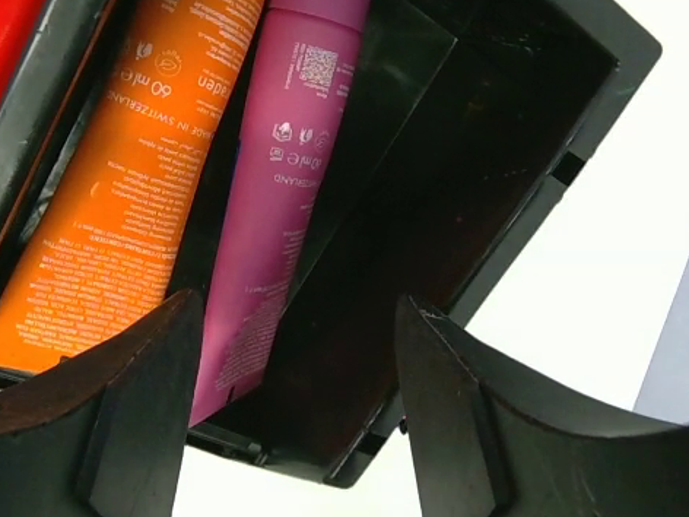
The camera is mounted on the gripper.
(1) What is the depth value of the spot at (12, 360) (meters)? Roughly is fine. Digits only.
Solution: 0.15
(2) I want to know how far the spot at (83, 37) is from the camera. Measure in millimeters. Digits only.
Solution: 99
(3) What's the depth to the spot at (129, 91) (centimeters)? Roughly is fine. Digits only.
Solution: 14
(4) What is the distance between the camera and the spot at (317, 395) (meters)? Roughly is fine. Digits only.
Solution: 0.19
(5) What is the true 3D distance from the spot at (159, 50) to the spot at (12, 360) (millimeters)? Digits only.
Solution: 94
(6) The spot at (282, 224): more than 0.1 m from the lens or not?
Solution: yes
